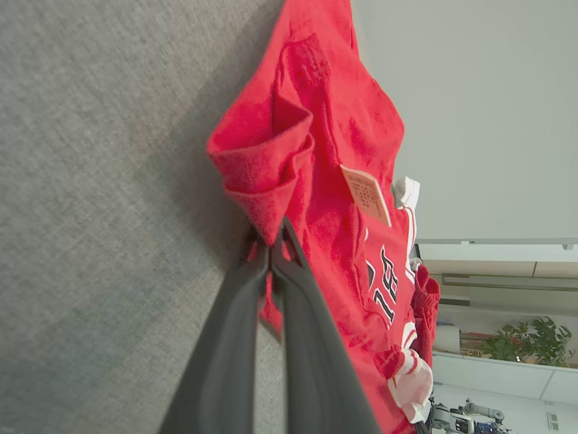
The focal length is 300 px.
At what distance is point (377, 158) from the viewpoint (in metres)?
0.232

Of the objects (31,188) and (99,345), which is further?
(99,345)

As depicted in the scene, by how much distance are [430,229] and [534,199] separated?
25.5cm

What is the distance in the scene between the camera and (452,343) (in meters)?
3.786

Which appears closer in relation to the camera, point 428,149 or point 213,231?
point 213,231

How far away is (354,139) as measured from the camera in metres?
0.201

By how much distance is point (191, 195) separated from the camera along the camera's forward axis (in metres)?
0.112

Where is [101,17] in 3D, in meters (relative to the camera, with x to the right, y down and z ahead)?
(-0.055, -0.060, 0.079)

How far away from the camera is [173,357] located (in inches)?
4.53

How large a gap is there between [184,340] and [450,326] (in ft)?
14.890

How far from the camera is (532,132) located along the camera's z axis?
0.660 meters

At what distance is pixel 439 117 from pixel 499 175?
0.209m

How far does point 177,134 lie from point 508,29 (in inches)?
28.04

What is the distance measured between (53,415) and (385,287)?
255mm

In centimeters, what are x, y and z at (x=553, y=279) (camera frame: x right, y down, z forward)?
(253.3, 60.5, 300.1)

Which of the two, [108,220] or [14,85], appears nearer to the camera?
[14,85]

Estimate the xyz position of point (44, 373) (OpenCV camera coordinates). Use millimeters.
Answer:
(-73, 47, 80)

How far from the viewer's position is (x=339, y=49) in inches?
6.87

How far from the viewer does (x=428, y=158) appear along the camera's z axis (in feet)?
2.553

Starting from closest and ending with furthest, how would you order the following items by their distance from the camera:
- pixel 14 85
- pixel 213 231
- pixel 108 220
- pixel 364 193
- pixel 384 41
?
pixel 14 85 < pixel 108 220 < pixel 213 231 < pixel 364 193 < pixel 384 41

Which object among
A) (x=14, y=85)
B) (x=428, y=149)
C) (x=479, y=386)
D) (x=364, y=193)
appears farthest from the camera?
(x=479, y=386)

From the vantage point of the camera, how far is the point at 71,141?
7.7 cm

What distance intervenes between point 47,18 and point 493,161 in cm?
86.0
